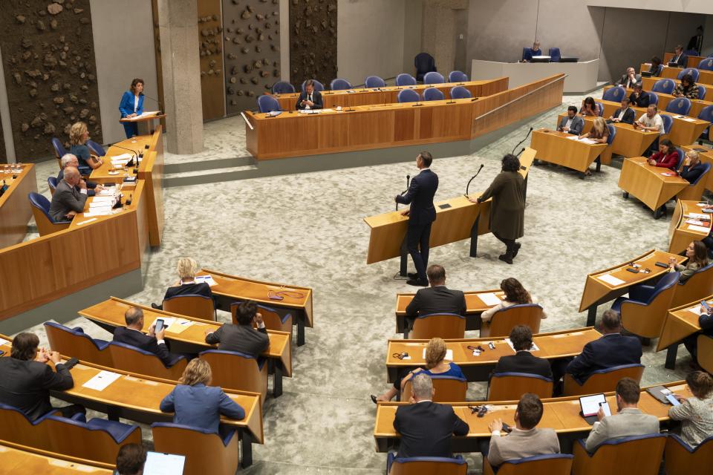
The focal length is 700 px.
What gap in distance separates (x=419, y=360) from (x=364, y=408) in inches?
29.1

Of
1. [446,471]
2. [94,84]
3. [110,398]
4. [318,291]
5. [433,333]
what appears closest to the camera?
[446,471]

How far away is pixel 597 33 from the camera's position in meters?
19.5

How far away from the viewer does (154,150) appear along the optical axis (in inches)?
398

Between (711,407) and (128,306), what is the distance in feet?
15.8

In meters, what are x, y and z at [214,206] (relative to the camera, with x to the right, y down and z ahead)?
(-2.17, -0.47, 10.66)

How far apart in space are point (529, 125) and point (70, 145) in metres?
9.45

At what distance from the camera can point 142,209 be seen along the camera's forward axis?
338 inches

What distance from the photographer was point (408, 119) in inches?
512

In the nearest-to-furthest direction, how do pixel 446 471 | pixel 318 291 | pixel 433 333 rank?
pixel 446 471
pixel 433 333
pixel 318 291

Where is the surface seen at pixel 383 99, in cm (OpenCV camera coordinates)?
(55, -281, 1423)

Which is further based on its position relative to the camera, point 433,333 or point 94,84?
point 94,84

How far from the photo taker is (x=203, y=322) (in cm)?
616

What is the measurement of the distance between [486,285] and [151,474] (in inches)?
207

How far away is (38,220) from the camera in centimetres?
815

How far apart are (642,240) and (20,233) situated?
8369mm

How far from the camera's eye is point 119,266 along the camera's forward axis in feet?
25.7

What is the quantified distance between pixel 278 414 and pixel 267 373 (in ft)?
1.44

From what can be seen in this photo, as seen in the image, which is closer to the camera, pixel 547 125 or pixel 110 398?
pixel 110 398

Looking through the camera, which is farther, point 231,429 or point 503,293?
point 503,293

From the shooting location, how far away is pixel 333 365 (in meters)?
6.72

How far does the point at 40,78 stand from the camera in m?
12.0

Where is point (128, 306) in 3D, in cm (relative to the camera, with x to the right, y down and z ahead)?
(-208, 63, 638)
